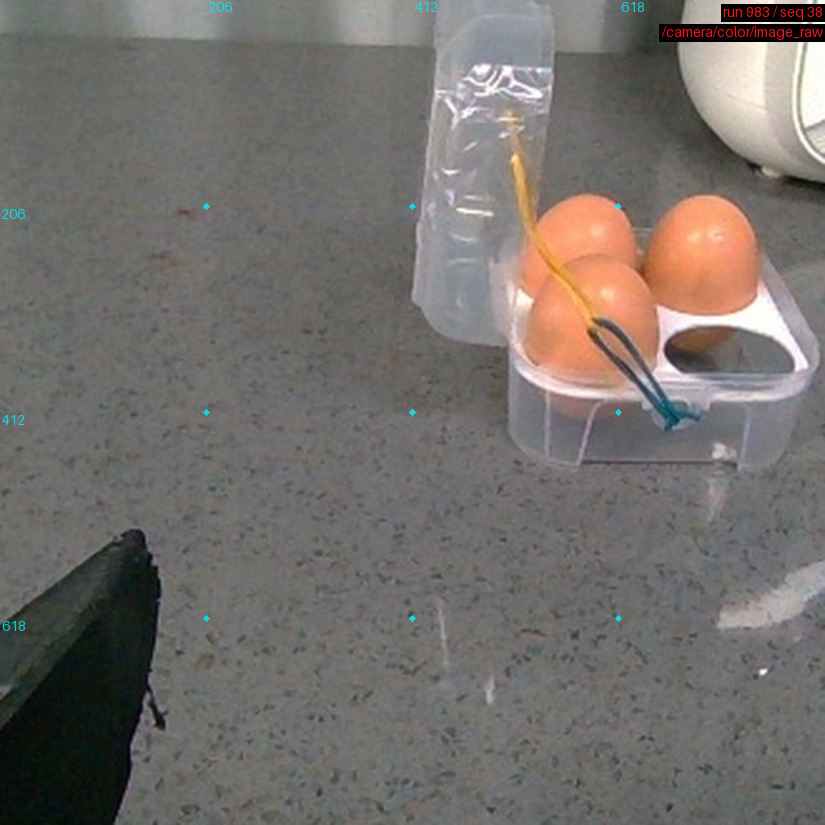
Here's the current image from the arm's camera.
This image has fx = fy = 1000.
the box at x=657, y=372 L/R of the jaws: Right.
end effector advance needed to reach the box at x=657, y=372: 7.3 inches.
